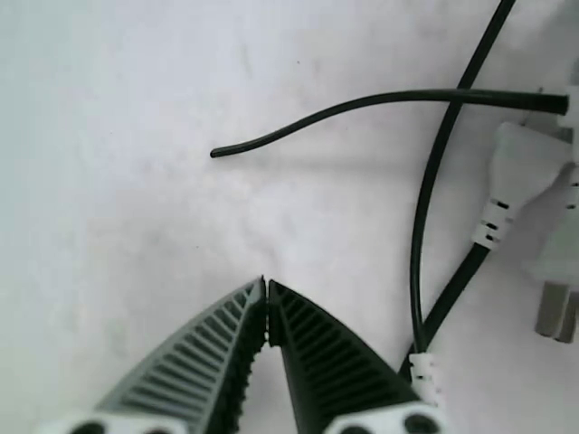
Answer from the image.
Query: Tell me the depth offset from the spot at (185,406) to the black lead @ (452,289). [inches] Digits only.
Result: 2.4
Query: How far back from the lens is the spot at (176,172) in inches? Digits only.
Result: 7.7
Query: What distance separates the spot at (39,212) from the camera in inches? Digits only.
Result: 9.1
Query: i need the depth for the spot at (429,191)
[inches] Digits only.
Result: 5.8
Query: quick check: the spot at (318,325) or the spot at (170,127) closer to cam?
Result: spot at (318,325)
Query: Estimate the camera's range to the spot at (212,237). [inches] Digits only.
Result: 7.2
